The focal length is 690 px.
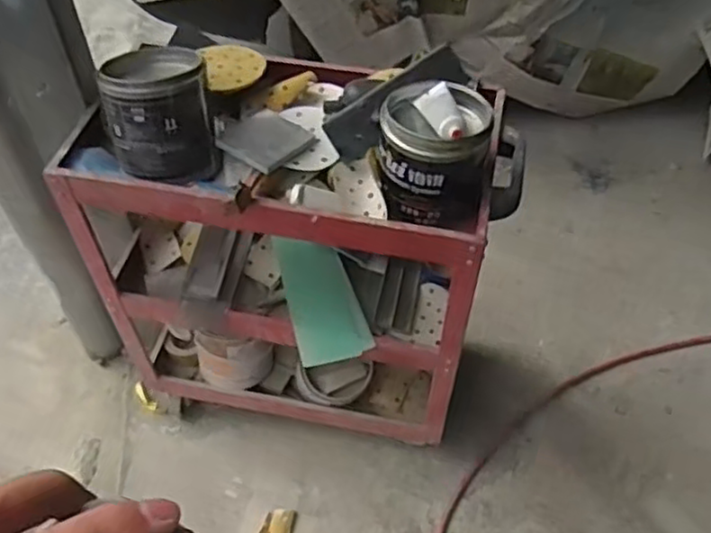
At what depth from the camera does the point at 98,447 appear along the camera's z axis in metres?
1.59

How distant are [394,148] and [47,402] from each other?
1200 millimetres

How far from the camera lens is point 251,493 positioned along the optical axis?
58.86 inches

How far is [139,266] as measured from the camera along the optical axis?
4.464ft

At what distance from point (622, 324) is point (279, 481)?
2.987 feet

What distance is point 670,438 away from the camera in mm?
1499

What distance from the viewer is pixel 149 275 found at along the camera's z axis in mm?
1358

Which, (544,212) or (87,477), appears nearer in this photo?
(87,477)

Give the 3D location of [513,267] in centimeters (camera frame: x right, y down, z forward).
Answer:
(41.1, 0.4, 179.4)

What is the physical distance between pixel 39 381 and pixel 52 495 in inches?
65.04

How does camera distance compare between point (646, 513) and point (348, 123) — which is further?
point (646, 513)

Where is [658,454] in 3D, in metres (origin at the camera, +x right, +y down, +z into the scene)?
(0.653, 0.404, 1.484)

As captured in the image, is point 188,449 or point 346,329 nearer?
point 346,329

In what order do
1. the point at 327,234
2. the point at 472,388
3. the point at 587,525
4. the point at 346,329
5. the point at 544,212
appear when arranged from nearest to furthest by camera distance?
1. the point at 327,234
2. the point at 346,329
3. the point at 587,525
4. the point at 472,388
5. the point at 544,212

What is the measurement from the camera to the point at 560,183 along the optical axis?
1.97m

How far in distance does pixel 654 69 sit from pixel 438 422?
49.92 inches

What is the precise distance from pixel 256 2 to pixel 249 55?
0.85m

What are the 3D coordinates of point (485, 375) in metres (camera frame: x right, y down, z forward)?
(0.300, 0.252, 1.588)

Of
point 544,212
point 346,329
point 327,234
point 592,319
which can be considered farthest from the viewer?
point 544,212

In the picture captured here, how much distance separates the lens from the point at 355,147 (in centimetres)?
104.5

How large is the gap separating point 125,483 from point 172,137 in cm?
90.9

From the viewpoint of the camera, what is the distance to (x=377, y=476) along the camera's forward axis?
1.48 m

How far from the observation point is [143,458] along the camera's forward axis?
156.1cm
